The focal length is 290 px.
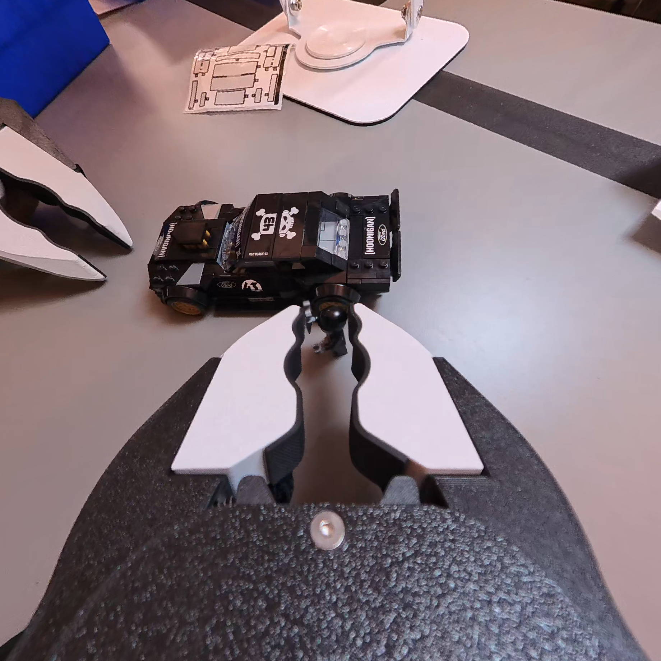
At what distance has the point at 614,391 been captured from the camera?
149 millimetres

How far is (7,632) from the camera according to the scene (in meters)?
0.14

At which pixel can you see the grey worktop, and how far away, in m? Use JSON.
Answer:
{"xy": [505, 280], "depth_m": 0.180}

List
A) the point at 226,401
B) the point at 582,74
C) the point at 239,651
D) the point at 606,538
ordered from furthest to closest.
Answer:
the point at 582,74, the point at 606,538, the point at 226,401, the point at 239,651

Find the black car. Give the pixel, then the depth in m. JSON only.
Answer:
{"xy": [277, 249], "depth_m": 0.159}

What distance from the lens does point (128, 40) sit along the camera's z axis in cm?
37.5

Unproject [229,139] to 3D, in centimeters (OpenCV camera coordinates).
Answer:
(-9.6, -17.9, 26.8)

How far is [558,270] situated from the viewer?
0.585 feet

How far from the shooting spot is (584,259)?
0.587 feet

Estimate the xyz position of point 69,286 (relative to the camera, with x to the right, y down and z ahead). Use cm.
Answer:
(-20.3, -3.5, 22.3)

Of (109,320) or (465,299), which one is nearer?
(465,299)

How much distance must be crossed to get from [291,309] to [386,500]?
0.266 feet

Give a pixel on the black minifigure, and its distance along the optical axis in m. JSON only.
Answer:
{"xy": [331, 327], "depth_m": 0.142}

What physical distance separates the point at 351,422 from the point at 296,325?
0.05 m

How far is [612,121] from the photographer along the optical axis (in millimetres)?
219

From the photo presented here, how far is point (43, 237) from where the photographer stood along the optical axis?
188mm

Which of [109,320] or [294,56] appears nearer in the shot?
[109,320]

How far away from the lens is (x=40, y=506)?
16.1 centimetres

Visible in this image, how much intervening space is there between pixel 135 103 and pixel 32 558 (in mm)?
408

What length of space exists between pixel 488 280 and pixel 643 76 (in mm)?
237
